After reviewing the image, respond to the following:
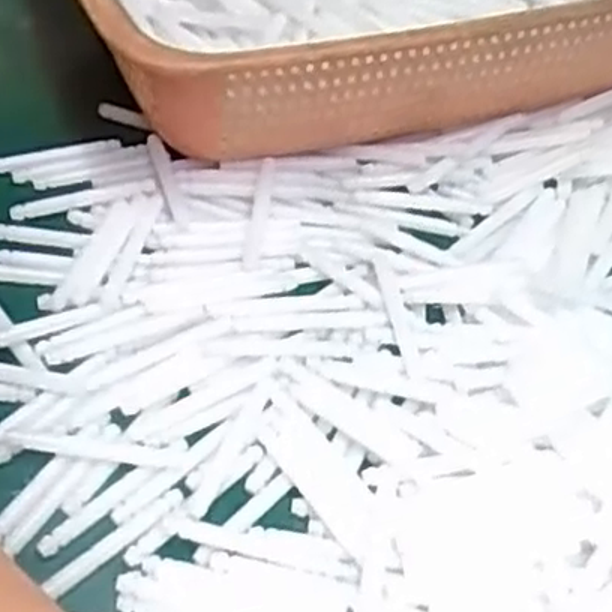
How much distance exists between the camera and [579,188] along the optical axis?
0.416 m

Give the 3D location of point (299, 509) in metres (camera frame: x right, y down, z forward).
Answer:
(-0.002, 0.067, 0.325)

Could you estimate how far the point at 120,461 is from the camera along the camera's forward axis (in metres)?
0.325

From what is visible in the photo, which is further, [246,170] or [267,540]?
[246,170]

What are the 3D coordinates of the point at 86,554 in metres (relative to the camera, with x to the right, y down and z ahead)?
(-0.069, 0.078, 0.307)

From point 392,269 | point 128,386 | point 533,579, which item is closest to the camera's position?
point 533,579

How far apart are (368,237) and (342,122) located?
0.162ft

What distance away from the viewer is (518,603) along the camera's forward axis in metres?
0.305

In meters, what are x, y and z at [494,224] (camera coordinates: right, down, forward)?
(0.079, -0.034, 0.407)

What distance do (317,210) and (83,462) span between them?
14.6cm

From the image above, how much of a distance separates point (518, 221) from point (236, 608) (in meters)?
0.200

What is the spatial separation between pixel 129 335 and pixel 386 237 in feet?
0.373

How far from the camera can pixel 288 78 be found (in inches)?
14.41

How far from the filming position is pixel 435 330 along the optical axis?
1.216 ft

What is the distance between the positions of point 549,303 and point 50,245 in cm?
19.6

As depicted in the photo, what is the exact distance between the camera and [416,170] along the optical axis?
1.358ft

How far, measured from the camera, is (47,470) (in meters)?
0.321

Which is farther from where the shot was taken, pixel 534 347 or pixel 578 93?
pixel 578 93

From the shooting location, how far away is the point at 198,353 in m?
0.350

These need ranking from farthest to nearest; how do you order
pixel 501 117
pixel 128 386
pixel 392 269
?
pixel 501 117
pixel 392 269
pixel 128 386

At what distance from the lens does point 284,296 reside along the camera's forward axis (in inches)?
14.64

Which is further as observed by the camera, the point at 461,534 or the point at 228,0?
the point at 228,0

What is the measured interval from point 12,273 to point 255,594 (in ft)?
0.517
